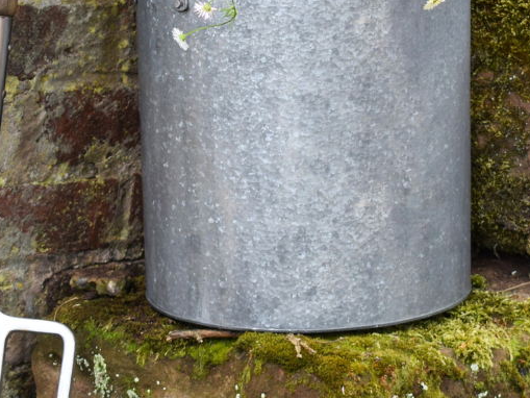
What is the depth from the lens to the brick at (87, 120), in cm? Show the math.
Edges: (47, 125), (139, 125)
True size across the line of sight: about 8.0 cm
Size in pixels = 139 - 47 = 92 px
Focal length: about 4020 px
Depth = focal length * true size / size in pixels = 4020 * 8.0 / 92 = 349.6 cm
